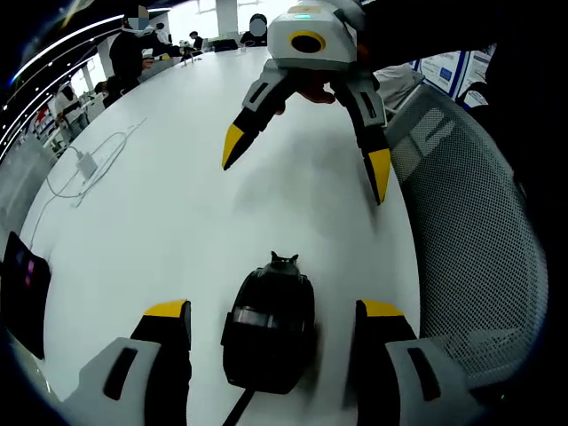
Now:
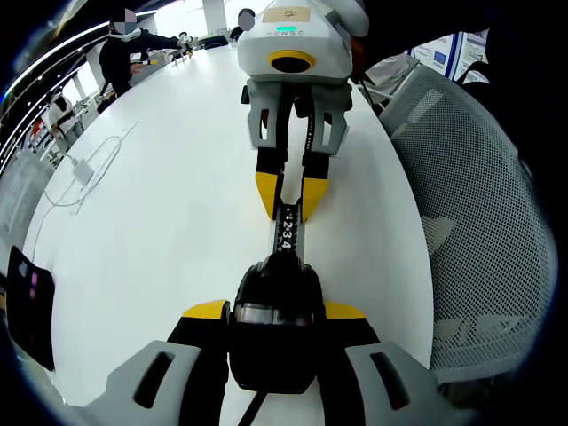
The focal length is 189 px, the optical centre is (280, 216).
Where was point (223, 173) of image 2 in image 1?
[225, 179]
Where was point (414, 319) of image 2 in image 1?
hidden
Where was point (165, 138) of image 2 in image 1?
[171, 138]
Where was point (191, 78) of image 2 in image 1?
[200, 79]
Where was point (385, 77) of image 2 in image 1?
[390, 91]
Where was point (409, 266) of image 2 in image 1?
[398, 280]
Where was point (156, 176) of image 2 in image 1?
[160, 175]
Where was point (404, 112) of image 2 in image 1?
[406, 127]
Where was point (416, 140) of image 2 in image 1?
[415, 159]
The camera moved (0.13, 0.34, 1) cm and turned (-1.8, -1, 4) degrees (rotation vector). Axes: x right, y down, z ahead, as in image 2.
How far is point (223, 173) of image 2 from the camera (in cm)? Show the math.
Match in image 1: (225, 179)
Lens distortion: small
Without the rotation = (225, 179) rotated by (1.8, 1, -4) degrees = (226, 177)
Disparity in y = 177 - 173 = 4 px, too small to triangulate
Depth ≈ 23.5 cm
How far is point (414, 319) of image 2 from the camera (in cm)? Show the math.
Match in image 1: hidden, so can't triangulate
Depth ≈ 13.6 cm
